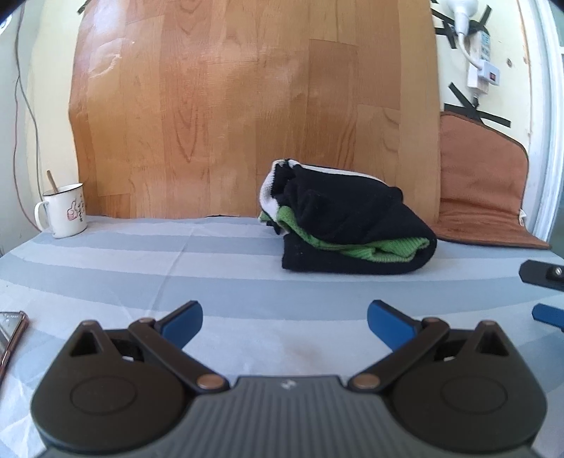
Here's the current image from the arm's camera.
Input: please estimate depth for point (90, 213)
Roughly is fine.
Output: 46 cm.
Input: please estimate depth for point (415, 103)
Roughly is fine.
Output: 41 cm.
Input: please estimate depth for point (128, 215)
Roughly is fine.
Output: 47 cm.
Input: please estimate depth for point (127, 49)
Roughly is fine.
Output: 32 cm.
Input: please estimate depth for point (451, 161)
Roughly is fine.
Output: 44 cm.
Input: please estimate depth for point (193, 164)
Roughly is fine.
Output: 45 cm.
